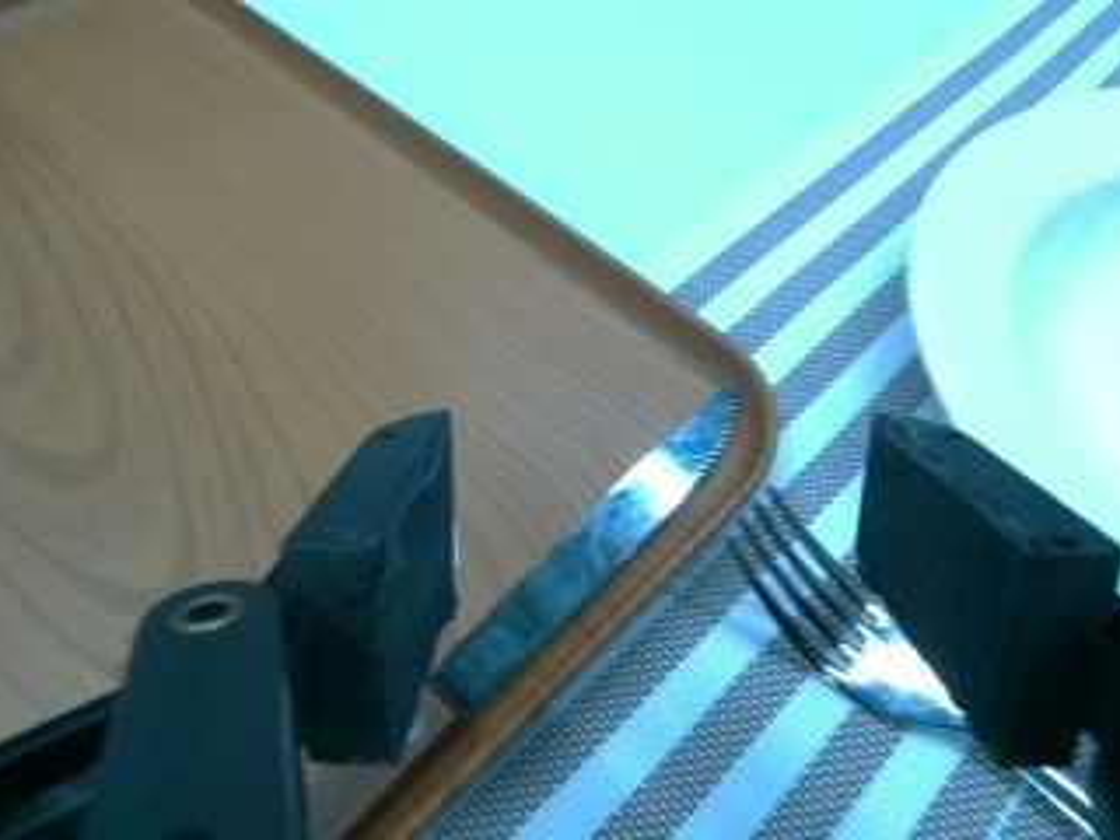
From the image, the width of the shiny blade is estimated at 1.4 cm.
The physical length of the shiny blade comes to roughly 10.2 cm.
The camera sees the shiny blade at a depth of 18.1 cm.
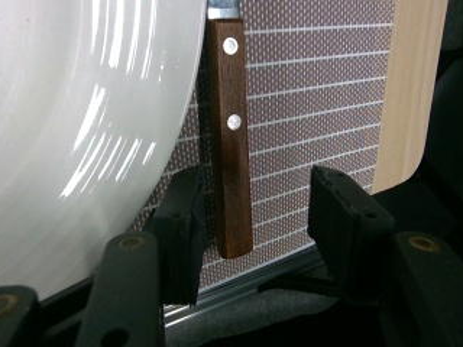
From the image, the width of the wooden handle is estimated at 1.3 cm.
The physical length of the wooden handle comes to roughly 9.5 cm.
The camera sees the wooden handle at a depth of 11.0 cm.
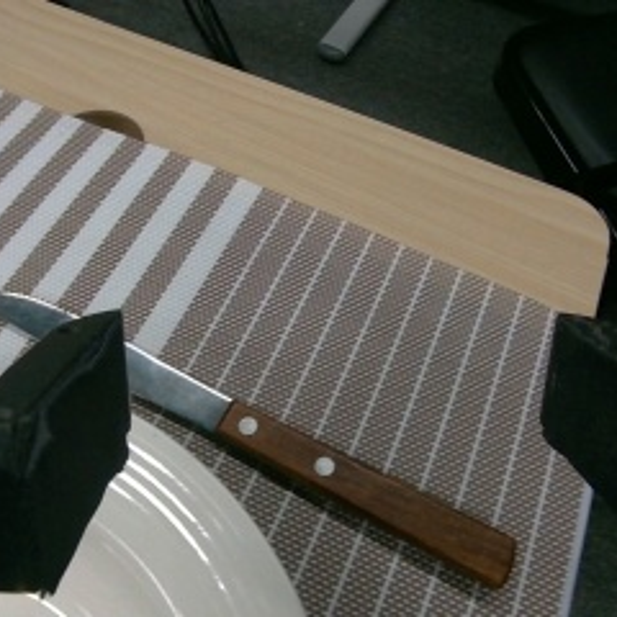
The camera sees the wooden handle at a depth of 16.4 cm.
